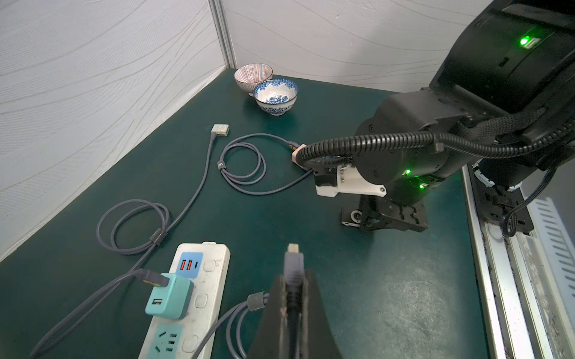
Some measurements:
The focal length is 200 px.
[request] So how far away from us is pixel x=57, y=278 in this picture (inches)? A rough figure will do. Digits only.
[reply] 13
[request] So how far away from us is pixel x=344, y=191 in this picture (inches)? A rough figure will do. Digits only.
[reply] 10
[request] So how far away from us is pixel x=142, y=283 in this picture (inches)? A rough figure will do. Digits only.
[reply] 12
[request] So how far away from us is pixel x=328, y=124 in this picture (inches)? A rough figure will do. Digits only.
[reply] 20
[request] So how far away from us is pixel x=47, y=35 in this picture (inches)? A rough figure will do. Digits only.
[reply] 14
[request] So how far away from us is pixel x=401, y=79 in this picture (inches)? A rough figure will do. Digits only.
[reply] 24
